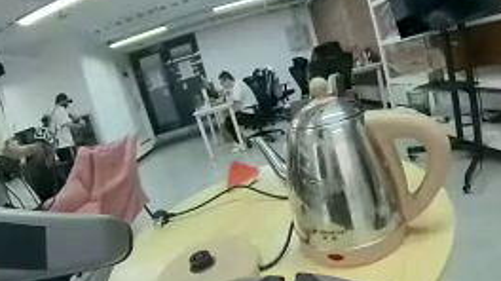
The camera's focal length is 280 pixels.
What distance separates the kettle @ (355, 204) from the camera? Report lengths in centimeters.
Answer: 31.4 centimeters.
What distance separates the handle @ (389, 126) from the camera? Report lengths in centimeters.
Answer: 31.4 centimeters.
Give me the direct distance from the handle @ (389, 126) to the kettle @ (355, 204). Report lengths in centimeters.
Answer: 9.6 centimeters.
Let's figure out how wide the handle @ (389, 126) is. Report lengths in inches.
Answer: 3.0 inches.
